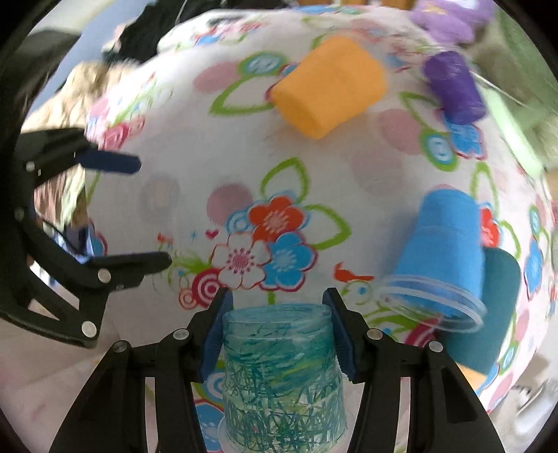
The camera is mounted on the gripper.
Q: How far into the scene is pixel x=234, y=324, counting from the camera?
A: About 3.4 inches
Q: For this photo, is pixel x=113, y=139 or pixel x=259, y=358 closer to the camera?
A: Pixel x=259, y=358
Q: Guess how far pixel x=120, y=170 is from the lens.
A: About 5.3 inches
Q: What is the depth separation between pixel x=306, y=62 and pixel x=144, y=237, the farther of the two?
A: About 1.8 inches
